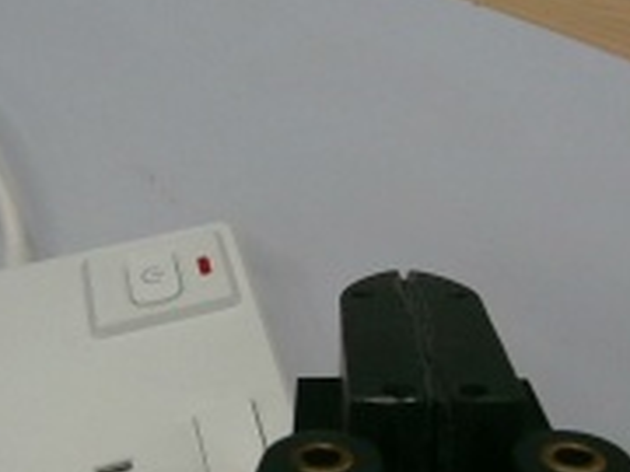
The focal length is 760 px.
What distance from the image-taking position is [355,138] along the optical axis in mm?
284

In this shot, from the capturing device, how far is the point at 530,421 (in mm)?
81

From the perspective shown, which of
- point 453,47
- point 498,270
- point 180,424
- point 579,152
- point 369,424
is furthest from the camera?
point 453,47

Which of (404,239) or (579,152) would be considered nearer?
(404,239)

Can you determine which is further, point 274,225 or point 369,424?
point 274,225

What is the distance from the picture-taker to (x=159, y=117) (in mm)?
295

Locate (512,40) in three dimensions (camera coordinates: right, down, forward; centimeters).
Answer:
(8.5, -8.3, 32.8)

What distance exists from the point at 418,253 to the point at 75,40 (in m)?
0.187

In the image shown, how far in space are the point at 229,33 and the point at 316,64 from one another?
0.046 metres

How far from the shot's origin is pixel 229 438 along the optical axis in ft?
0.553

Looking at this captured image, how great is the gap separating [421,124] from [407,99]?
1.6cm

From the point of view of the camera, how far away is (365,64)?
31.8cm

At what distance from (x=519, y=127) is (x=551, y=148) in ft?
0.051

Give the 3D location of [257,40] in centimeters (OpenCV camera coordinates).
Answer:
(-2.4, -8.3, 33.2)

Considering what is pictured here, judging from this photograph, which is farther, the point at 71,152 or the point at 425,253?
the point at 71,152

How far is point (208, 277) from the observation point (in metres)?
0.200

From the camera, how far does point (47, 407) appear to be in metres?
0.176

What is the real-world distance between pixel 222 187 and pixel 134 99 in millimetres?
65

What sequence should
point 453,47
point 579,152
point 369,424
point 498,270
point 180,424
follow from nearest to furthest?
1. point 369,424
2. point 180,424
3. point 498,270
4. point 579,152
5. point 453,47

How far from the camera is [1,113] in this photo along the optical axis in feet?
0.983

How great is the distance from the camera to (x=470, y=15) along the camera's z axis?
0.342m

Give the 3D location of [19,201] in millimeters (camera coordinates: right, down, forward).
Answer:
(-100, -12, 263)

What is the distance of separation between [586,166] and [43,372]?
7.58 inches
